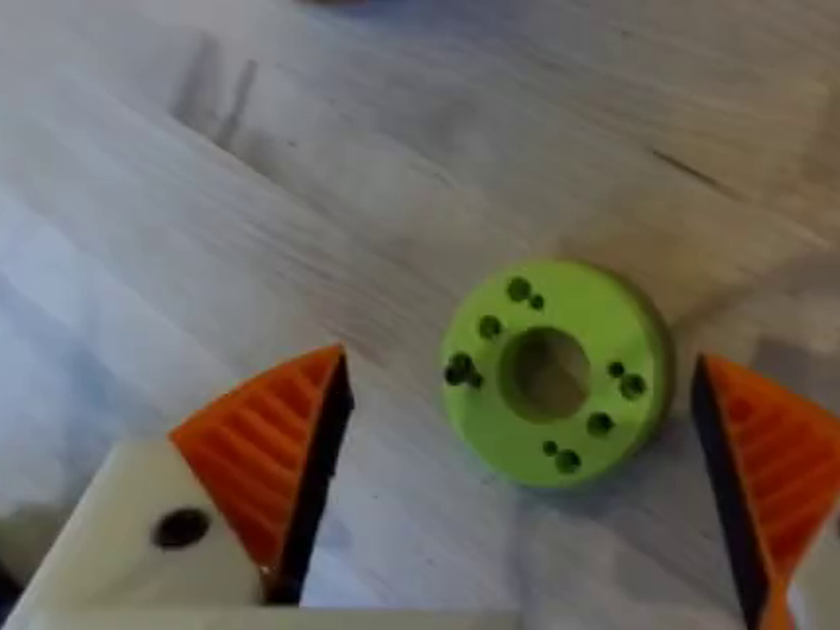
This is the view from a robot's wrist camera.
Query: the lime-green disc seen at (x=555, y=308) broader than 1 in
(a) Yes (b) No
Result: a
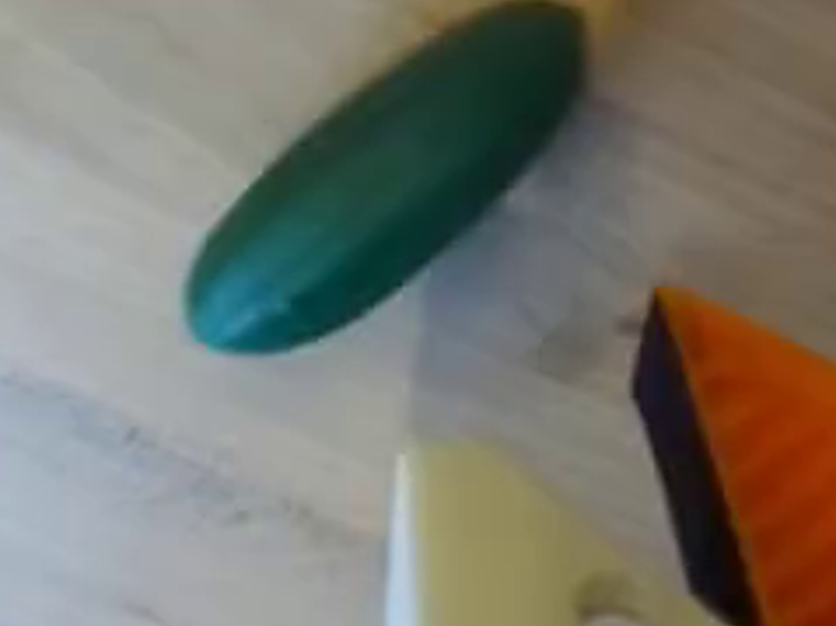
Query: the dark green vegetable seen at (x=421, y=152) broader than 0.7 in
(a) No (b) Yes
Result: b
